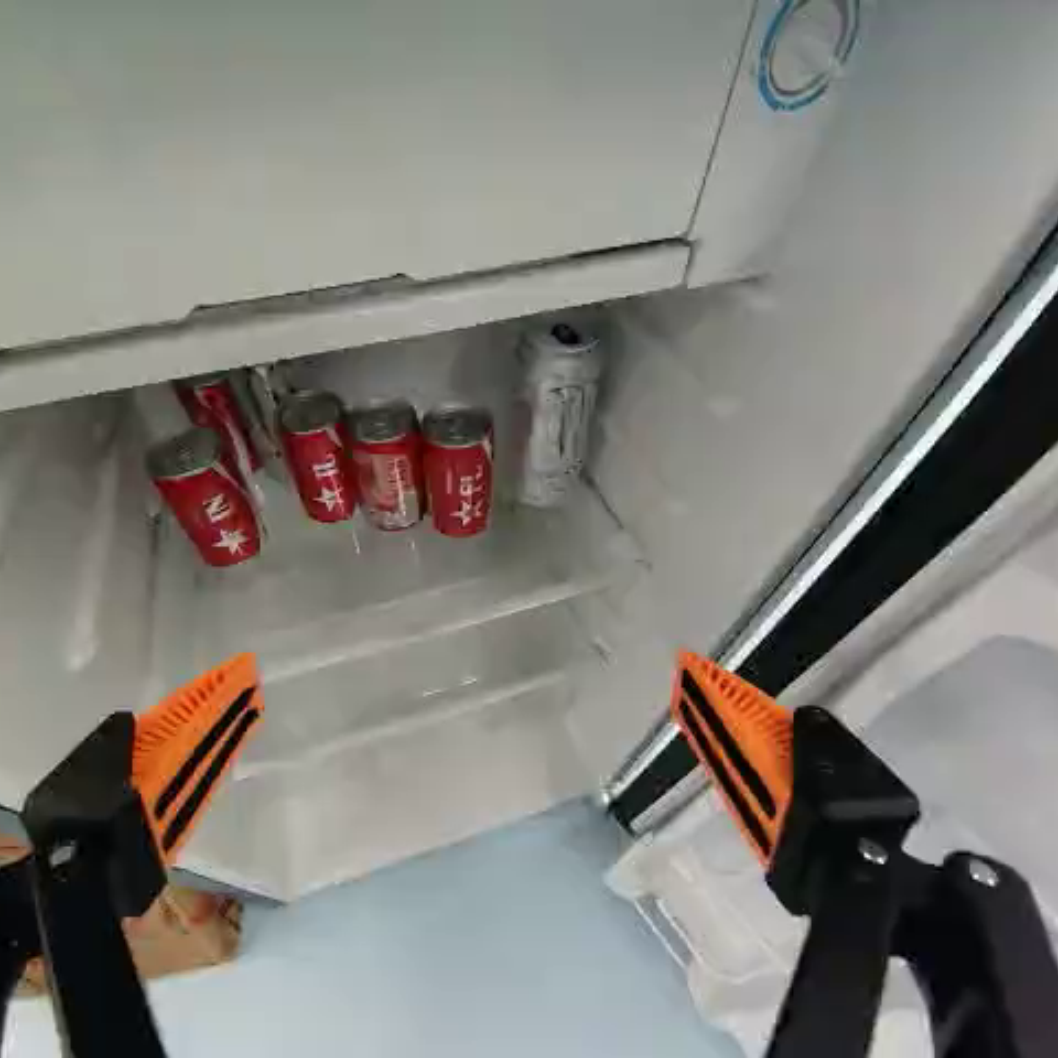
If someone looks at this photo as it is, which side, left or right, should they search for the tilted can near (x=203, y=499)? left
Numbering them 1 and 2 from the right in this photo, which gets number 1, the pale can near (x=556, y=415) or the tilted can near (x=203, y=499)? the pale can
